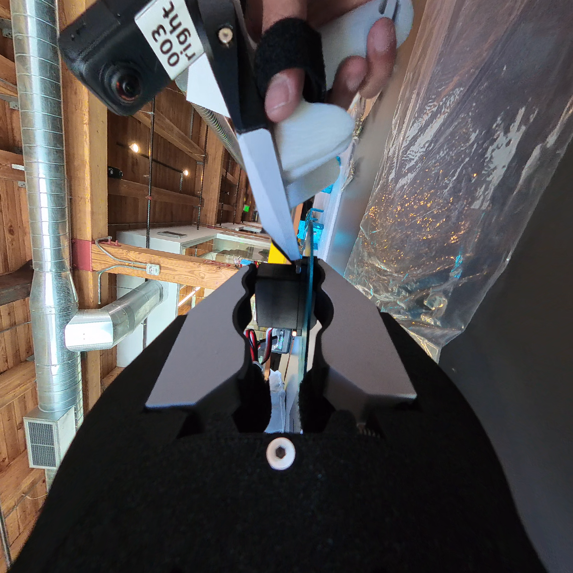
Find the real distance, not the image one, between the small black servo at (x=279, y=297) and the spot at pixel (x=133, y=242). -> 4.789m.
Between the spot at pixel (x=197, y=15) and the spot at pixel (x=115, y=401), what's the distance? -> 0.183m.
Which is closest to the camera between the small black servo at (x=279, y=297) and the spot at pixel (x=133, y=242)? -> The small black servo at (x=279, y=297).
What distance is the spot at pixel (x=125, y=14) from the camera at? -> 0.130m.
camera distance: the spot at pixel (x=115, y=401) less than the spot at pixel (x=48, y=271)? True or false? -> True.
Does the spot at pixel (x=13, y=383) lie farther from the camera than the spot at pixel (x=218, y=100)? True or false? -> True.
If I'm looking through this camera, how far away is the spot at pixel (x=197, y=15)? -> 0.126m.
